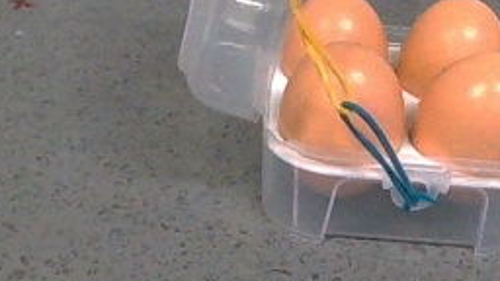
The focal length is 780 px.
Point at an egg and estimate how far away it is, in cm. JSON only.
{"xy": [481, 110], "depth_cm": 24.5}
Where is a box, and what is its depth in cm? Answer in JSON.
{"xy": [477, 192], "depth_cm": 25.0}
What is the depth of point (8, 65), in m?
0.368
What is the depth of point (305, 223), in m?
0.267
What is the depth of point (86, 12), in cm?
42.6
